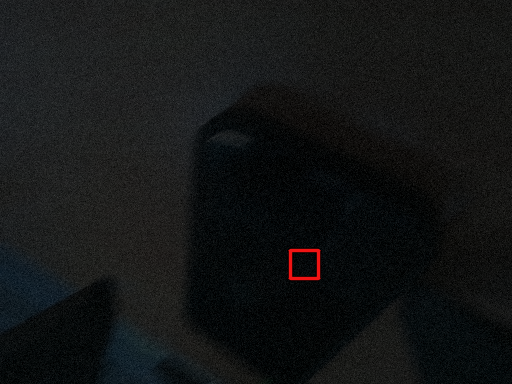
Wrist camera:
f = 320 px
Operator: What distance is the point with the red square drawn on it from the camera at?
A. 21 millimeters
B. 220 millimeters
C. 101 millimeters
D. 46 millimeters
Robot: C
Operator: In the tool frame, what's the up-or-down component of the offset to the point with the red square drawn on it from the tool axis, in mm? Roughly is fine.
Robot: Up 6 millimeters.
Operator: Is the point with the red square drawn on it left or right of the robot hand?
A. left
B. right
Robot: B
